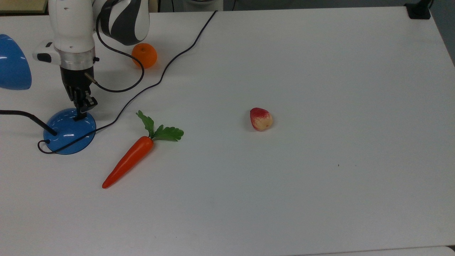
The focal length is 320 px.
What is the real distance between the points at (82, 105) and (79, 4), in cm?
29.3
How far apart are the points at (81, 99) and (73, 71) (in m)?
0.088
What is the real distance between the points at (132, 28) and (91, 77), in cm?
17.4
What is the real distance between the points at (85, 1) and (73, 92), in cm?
26.4
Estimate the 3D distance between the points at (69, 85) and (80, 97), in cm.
4.9
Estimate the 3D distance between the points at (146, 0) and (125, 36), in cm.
9.7
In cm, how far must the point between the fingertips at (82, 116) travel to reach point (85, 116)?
1.9
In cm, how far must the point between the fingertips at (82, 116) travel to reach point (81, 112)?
2.8
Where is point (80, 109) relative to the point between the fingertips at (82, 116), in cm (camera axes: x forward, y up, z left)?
-4.0, 1.7, -1.4
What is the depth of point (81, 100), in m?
0.834
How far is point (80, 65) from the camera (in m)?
0.731
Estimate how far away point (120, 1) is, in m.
0.716
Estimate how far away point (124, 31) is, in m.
0.717
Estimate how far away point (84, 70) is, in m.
0.774
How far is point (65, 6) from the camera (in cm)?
63.5
